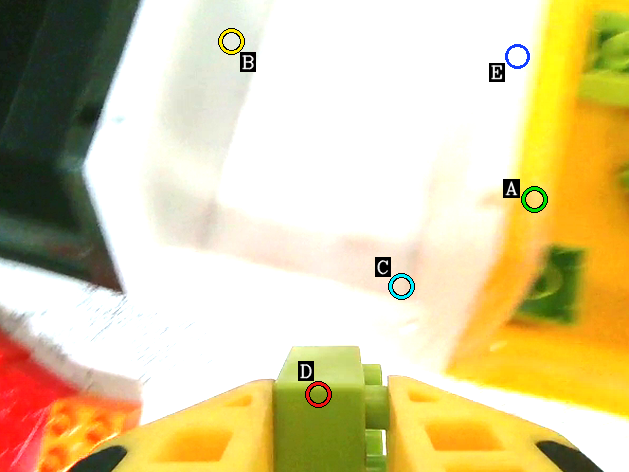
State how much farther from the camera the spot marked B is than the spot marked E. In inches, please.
2.8 in
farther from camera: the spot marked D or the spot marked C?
the spot marked C
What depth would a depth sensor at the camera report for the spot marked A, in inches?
4.2 in
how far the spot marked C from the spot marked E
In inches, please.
4.0 in
